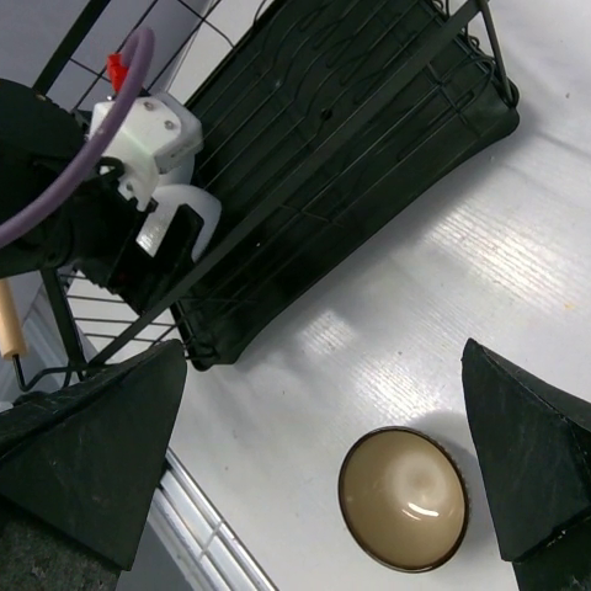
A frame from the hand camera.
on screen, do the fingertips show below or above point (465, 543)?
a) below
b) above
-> b
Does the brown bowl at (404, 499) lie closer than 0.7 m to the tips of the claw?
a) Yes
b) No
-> a
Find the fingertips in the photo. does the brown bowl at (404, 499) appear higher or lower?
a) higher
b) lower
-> b
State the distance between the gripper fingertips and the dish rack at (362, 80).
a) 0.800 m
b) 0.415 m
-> b
